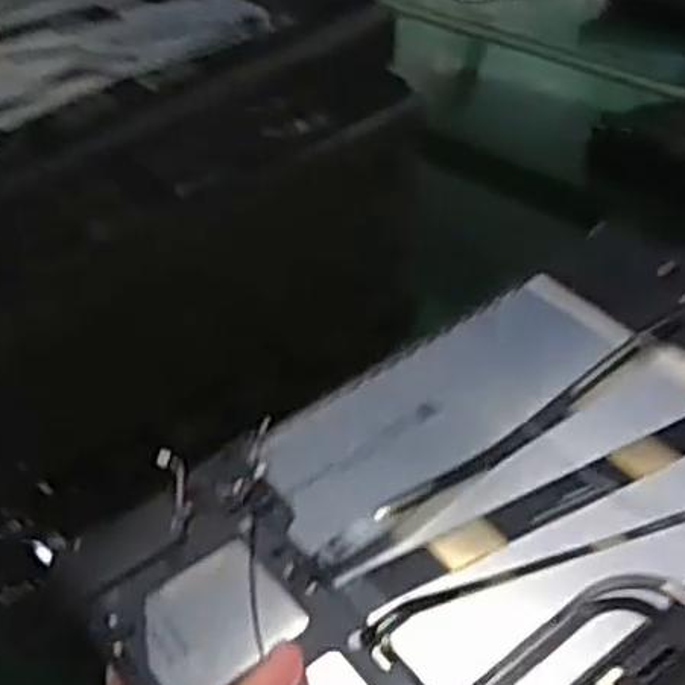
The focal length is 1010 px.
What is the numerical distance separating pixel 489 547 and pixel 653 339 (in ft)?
0.331

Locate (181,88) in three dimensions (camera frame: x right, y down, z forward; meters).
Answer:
(-0.053, -0.084, 0.352)

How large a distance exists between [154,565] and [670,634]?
0.152 m

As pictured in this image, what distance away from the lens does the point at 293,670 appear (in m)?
0.266

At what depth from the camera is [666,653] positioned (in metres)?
0.253

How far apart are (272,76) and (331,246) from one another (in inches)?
5.41

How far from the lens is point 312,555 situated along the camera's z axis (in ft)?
0.971

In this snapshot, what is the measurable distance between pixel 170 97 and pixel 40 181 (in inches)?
2.23

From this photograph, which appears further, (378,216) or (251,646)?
(378,216)

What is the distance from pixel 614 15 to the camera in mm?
1302

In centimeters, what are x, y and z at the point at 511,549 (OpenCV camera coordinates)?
(4.9, 6.0, 28.8)

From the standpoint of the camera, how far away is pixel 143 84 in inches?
13.63

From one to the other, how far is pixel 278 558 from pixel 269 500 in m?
0.023

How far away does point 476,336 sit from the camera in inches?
14.19

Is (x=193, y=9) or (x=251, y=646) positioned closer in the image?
(x=251, y=646)

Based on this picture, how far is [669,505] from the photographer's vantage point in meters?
0.291

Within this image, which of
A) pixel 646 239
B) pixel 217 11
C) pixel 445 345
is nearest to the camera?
pixel 445 345

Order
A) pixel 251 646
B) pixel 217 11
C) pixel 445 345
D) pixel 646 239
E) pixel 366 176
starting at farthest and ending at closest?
pixel 646 239
pixel 366 176
pixel 217 11
pixel 445 345
pixel 251 646

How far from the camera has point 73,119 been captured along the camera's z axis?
32.6 centimetres

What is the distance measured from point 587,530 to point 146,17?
246 millimetres

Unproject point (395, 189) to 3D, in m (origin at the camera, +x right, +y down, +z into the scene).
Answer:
(0.027, -0.076, 0.513)

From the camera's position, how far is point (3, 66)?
0.355 m
